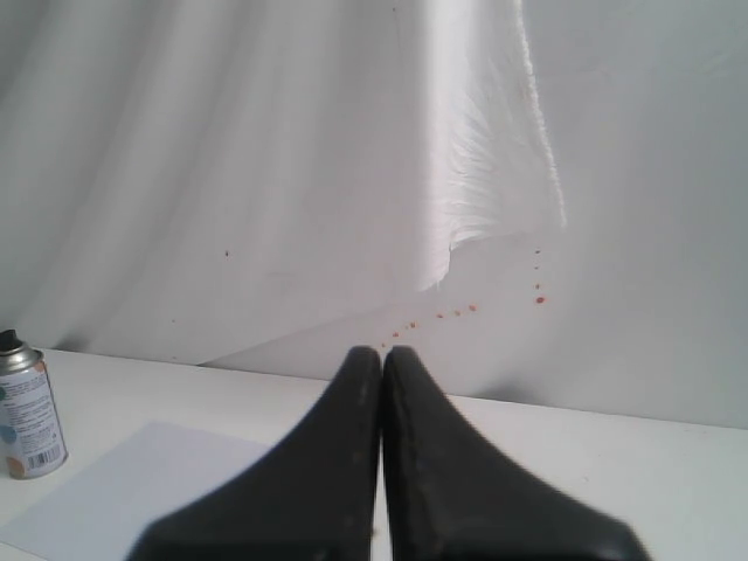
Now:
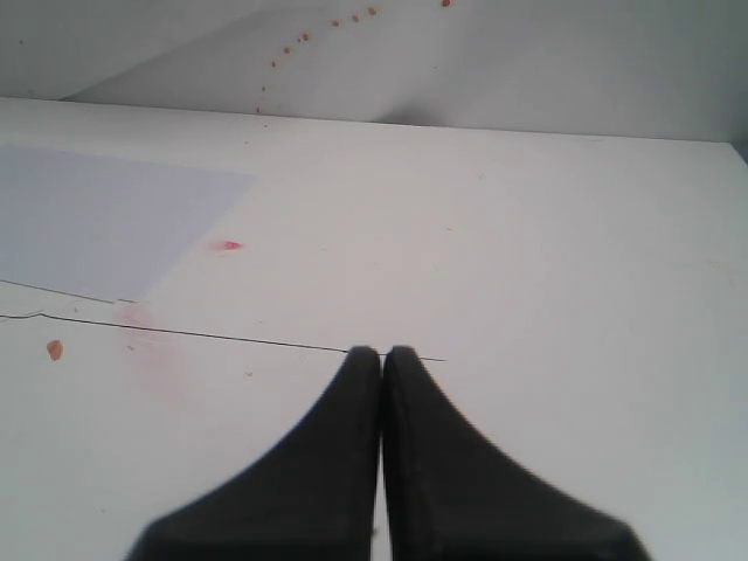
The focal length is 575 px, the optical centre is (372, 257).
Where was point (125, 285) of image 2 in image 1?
out of view
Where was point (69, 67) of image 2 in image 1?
[210, 340]
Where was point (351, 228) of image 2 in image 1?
hidden
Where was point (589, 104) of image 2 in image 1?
[695, 394]
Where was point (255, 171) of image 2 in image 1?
hidden
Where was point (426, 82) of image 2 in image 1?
[525, 365]
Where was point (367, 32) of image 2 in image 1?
[469, 322]
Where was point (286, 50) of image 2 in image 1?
[396, 334]
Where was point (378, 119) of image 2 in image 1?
[481, 395]
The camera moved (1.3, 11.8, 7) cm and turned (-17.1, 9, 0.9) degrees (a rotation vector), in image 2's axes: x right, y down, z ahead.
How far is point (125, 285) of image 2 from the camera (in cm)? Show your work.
Same point in image 1: out of view, so can't triangulate
Depth ≈ 44.2 cm
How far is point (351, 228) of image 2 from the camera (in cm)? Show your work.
Same point in image 1: hidden, so can't triangulate
Depth ≈ 51.3 cm
